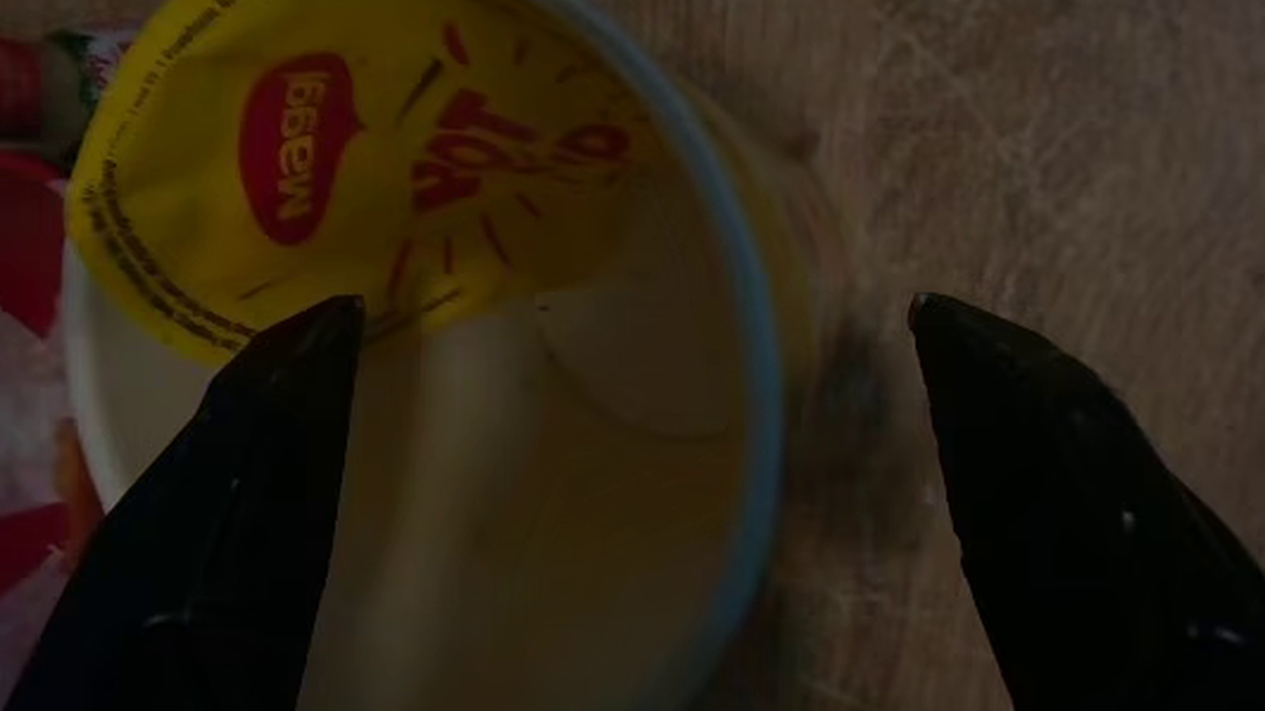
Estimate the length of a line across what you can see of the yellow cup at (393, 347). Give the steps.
Physical size ~ 9.1 cm
Edges: (87, 134), (752, 597)
Size in pixels = sqrt((752 - 87)**2 + (597 - 134)**2) = 810 px
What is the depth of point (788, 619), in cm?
19.4
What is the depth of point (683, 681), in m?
0.10
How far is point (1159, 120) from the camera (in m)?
0.16
